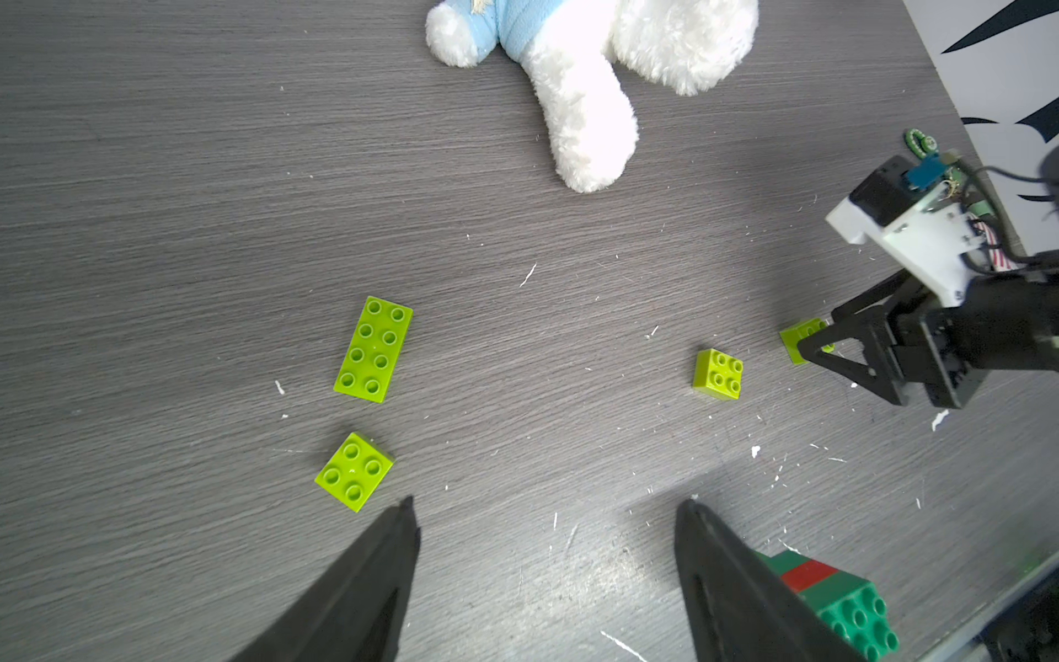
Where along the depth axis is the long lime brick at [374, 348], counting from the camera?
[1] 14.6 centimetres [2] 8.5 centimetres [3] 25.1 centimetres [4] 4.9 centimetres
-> 3
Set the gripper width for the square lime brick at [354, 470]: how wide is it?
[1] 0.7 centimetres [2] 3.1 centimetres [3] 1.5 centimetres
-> 2
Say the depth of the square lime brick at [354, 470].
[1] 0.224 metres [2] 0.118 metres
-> 1
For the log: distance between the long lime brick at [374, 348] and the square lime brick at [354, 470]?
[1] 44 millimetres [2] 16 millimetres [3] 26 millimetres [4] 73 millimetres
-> 4
